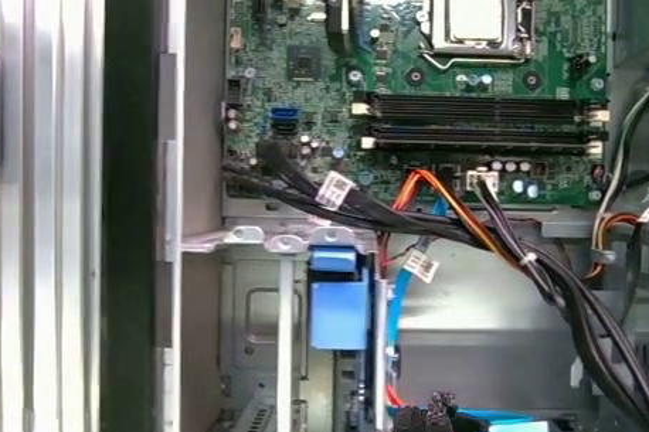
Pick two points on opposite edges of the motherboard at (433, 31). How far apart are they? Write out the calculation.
True span ≈ 24.4 cm
Endpoints: (230, 27), (607, 35)
Apparent span = sqrt((607 - 230)^2 + (35 - 27)^2) = 377 px
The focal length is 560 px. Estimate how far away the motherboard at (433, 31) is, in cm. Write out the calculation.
Distance from the camera = focal length * true span / apparent span = 560 * 24.4 / 377 = 36.2 cm
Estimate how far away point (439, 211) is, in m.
0.323
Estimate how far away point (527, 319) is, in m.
0.384
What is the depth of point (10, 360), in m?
0.371
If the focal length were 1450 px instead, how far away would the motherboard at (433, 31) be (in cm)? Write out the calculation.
Distance from the camera = focal length * true span / apparent span = 1450 * 24.4 / 377 = 93.8 cm
